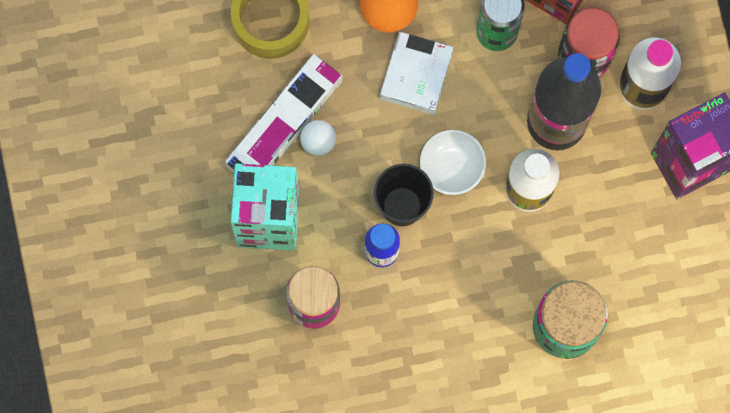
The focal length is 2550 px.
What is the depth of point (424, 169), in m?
3.19
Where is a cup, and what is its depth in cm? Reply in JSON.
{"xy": [403, 194], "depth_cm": 319.6}
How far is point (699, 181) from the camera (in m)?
3.14
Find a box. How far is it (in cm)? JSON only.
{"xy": [265, 206], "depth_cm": 300.8}
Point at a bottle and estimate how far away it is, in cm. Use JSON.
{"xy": [564, 102], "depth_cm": 300.1}
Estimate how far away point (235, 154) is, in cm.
316.9
